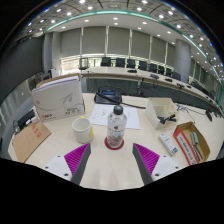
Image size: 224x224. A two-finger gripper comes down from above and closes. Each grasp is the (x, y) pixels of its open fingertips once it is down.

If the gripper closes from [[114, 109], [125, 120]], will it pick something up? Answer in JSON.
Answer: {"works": true}

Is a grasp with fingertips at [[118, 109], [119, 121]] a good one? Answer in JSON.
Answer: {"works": true}

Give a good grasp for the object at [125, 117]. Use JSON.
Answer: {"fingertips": [[106, 115], [126, 111]]}

